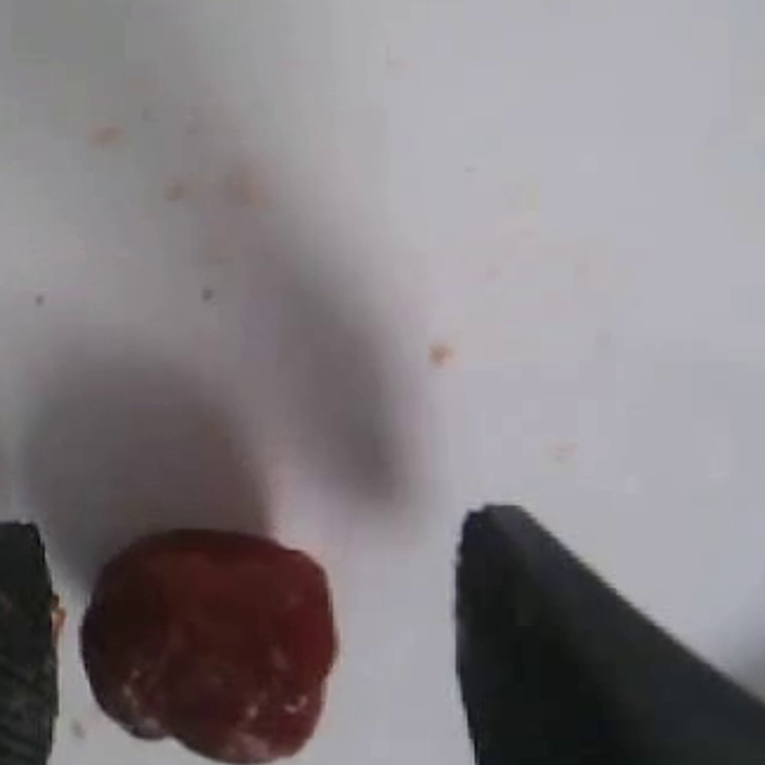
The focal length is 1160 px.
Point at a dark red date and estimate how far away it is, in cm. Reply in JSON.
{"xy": [208, 636], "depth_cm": 11.6}
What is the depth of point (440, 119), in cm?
12.3
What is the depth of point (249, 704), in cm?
11.5
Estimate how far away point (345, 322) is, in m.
0.127
